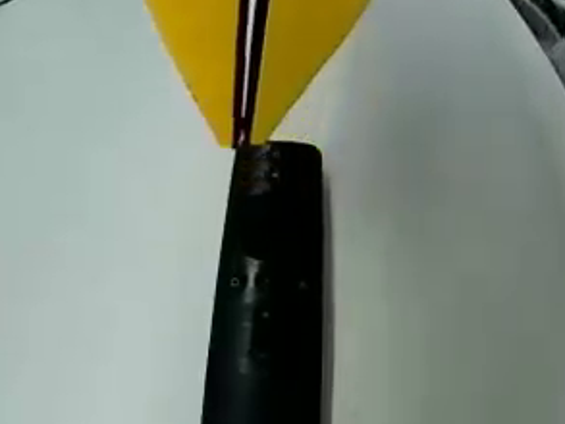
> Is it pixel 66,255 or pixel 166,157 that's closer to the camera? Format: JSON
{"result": "pixel 66,255"}
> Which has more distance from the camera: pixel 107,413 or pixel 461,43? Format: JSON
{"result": "pixel 461,43"}
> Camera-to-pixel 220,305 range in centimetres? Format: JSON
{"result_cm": 13.5}
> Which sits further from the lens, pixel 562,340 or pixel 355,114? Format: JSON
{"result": "pixel 355,114"}
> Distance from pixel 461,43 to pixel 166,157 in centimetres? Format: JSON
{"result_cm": 21.6}
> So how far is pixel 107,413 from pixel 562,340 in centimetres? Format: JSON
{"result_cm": 18.5}
